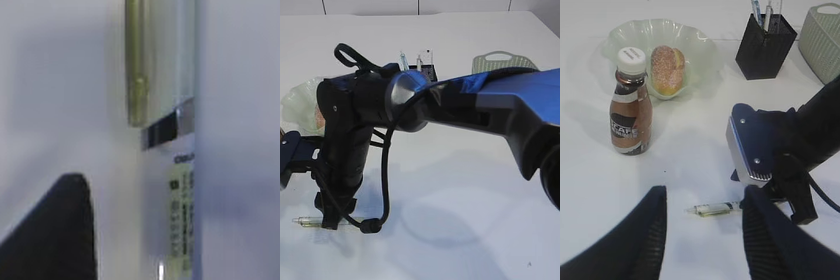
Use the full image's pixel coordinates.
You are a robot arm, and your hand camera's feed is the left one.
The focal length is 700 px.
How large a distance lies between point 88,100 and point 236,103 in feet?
0.11

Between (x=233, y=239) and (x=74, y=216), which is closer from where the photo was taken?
(x=74, y=216)

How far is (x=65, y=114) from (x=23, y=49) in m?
0.02

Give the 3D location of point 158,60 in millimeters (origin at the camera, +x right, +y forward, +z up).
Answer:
(4, 148, 17)

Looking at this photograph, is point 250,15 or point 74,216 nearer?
point 74,216

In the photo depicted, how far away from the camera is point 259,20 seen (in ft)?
0.51

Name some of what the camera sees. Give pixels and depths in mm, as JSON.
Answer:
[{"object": "pen", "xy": [171, 145], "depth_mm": 150}]

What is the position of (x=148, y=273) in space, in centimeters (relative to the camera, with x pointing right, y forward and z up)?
(0.2, 15.6, -2.8)

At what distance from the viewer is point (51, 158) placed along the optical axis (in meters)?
0.16

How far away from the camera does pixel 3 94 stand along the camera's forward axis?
160 millimetres

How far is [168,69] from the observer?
14.8 cm

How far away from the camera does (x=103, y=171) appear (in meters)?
0.16

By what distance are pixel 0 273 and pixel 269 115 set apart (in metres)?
0.09

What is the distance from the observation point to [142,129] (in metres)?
0.15

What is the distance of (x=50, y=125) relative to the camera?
161mm

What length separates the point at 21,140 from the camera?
0.16m
